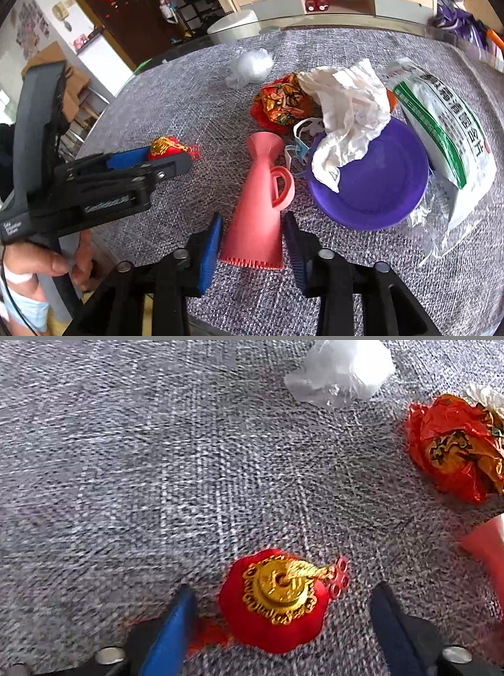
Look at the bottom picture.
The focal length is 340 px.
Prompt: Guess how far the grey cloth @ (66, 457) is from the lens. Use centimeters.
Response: Roughly 14.9 centimeters from the viewpoint.

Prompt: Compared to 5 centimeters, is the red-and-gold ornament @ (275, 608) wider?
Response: Nope.

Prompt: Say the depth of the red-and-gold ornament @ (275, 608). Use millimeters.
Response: Looks like 99 millimeters.

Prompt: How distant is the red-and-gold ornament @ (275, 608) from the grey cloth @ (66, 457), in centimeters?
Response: It comes to 13.5 centimeters.

